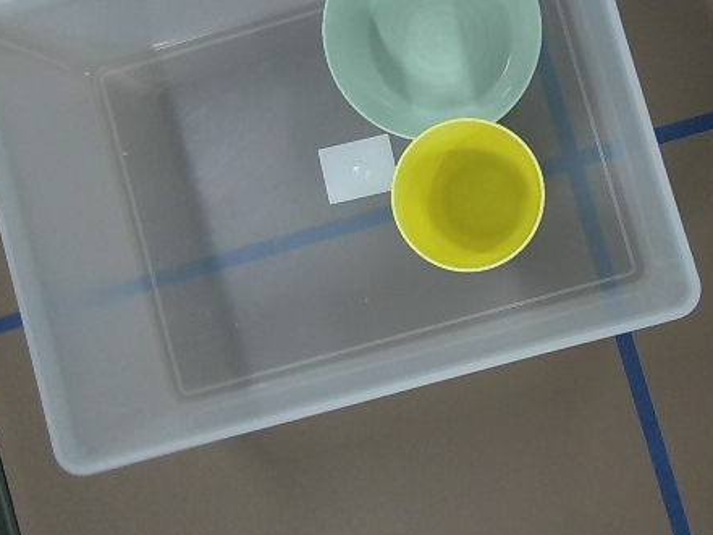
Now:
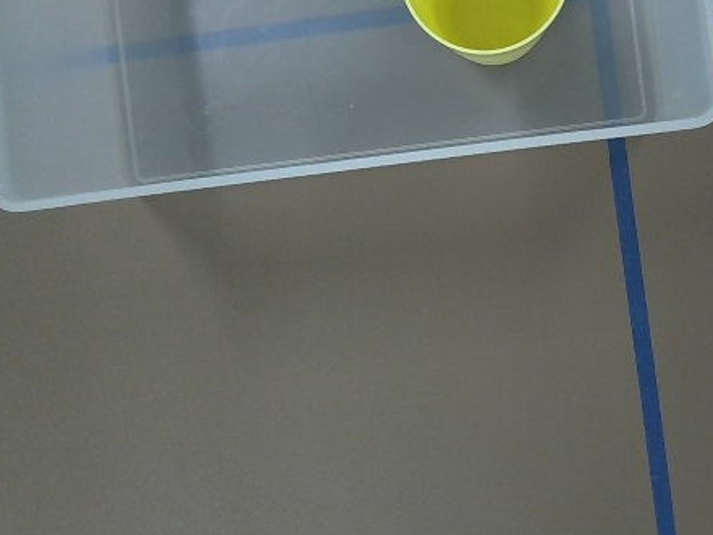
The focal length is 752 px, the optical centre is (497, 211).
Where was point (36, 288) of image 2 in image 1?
[106, 505]
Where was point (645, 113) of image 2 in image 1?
[635, 271]
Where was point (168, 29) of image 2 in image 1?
[193, 254]
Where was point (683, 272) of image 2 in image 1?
[692, 410]
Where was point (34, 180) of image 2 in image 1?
[97, 435]
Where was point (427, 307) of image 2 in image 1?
[462, 475]
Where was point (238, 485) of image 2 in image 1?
out of view
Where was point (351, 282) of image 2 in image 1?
[389, 461]
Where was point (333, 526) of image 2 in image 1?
out of view
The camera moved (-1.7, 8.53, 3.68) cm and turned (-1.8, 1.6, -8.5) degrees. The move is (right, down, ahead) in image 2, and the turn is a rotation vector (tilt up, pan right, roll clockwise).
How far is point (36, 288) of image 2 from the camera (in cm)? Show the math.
Match in image 1: (106, 505)
Lens distortion: small
Without the rotation = (106, 505) rotated by (1.8, -1.6, 8.5) degrees = (45, 420)
Disparity in y = 420 - 288 = 132 px
Pixels from centre = 420 - 211 = 209 px
Depth = (focal length * move down - pixels from centre * move ahead) / disparity = (752 * 8.53 - 209 * 3.68) / 132 = (6414.56 - 769.12) / 132 = 5645.44 / 132 = 42.8 cm
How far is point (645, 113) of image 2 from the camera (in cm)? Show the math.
Match in image 1: (635, 271)
Lens distortion: small
Without the rotation = (635, 271) rotated by (1.8, -1.6, 8.5) degrees = (605, 265)
Disparity in y = 265 - 113 = 152 px
Pixels from centre = 265 - 211 = 54 px
Depth = (focal length * move down - pixels from centre * move ahead) / disparity = (752 * 8.53 - 54 * 3.68) / 152 = (6414.56 - 198.72) / 152 = 6215.84 / 152 = 40.9 cm
